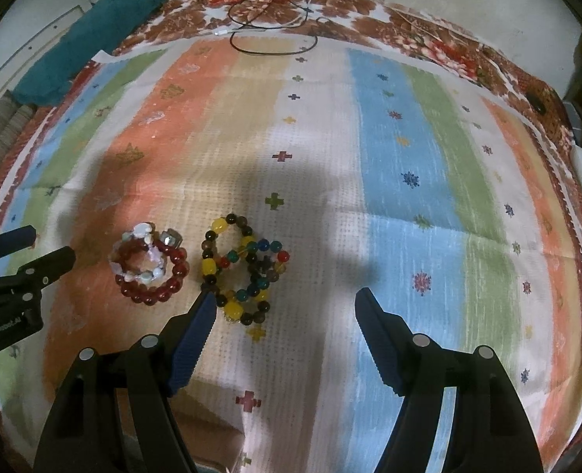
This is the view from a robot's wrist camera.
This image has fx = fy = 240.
In this picture, how far from the camera is the multicoloured beads at (247, 268) in centimetres?
The multicoloured beads at (247, 268) sits about 19.2 cm away.
In this picture, how far from the camera is the spot at pixel (316, 167) in centimetres?
The spot at pixel (316, 167) sits about 23.2 cm away.
In this picture, how far from the camera is the spot at pixel (218, 61) in centimetres?
The spot at pixel (218, 61) sits about 31.7 cm away.
In this picture, how far from the camera is the spot at pixel (200, 183) in centimetres?
The spot at pixel (200, 183) sits about 22.0 cm away.
In this picture, how far from the camera is the spot at pixel (221, 346) in centimetres?
The spot at pixel (221, 346) sits about 16.8 cm away.
In this picture, how far from the camera is the spot at pixel (317, 226) in centimetres?
The spot at pixel (317, 226) sits about 20.6 cm away.
